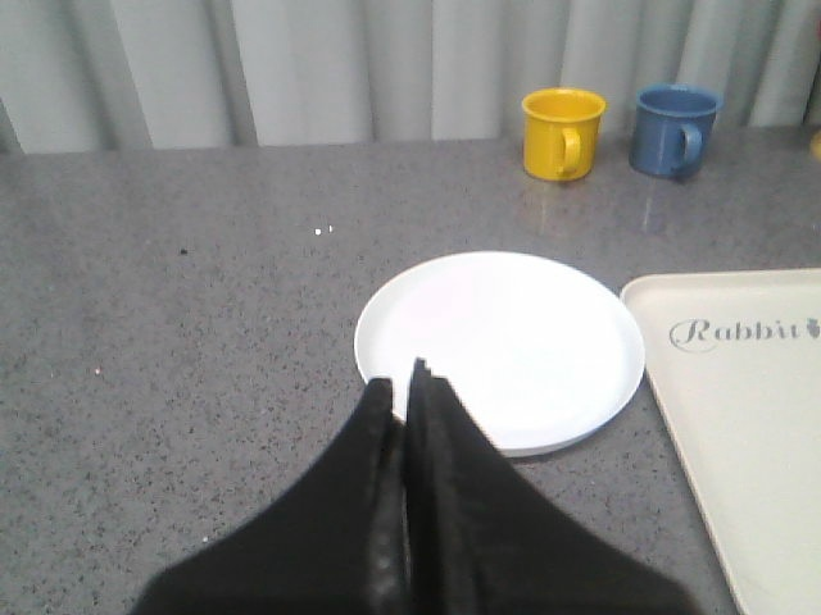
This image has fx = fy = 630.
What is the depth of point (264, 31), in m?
0.634
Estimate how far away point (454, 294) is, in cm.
47.2
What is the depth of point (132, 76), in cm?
66.8
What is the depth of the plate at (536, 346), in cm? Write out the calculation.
True span ≈ 18.3 cm
Opposite edges: (368, 302), (633, 393)
Span in pixels = √((633 − 368)² + (393 − 302)²) = 280 px
Distance from the camera = focal length × true span ÷ span in pixels = 630 × 18.3 ÷ 280 = 41.2 cm
